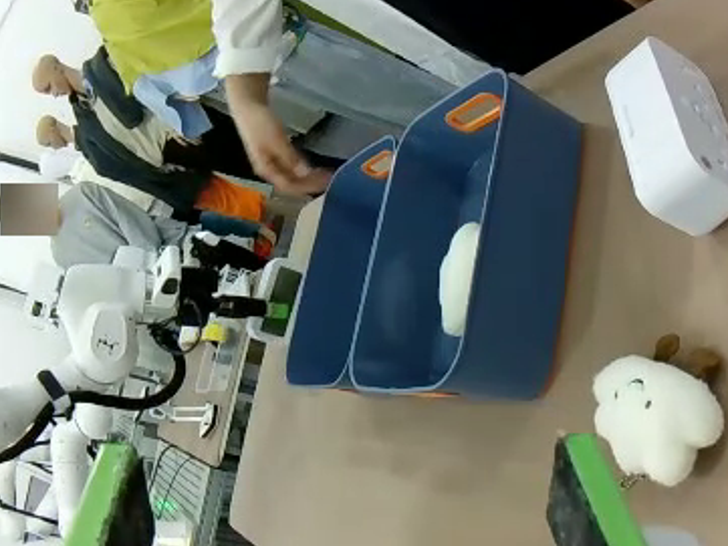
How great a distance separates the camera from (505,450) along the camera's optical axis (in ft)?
1.960

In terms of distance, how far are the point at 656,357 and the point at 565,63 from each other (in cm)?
35.6

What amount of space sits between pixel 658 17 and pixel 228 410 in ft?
5.580

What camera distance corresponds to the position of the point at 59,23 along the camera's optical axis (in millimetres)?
5021

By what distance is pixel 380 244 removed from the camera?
73.0 cm

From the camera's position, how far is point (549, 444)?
54.9 cm

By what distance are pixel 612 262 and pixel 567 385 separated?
0.103m

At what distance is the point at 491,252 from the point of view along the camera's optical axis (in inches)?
21.45

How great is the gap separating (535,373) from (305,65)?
1.833 meters

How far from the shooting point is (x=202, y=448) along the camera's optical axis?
2130 millimetres

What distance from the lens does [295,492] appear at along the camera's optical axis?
3.240ft

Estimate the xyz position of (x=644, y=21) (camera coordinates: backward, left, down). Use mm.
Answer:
(-588, -247, -224)

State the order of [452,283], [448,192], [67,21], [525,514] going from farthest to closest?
[67,21] → [448,192] → [452,283] → [525,514]

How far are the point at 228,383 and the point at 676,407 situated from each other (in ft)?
5.928

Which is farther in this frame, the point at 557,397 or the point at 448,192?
the point at 448,192

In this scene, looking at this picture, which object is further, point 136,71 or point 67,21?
point 67,21

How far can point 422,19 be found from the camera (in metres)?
0.780

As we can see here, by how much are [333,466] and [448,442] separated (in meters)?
0.263

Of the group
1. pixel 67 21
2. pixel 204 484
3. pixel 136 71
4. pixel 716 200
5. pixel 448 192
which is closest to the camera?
pixel 716 200

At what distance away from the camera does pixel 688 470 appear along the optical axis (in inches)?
15.64

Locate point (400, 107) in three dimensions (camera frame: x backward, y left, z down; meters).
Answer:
(-2.367, -0.117, -0.546)

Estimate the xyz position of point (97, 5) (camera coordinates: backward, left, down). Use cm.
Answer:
(-219.2, 88.9, -87.7)
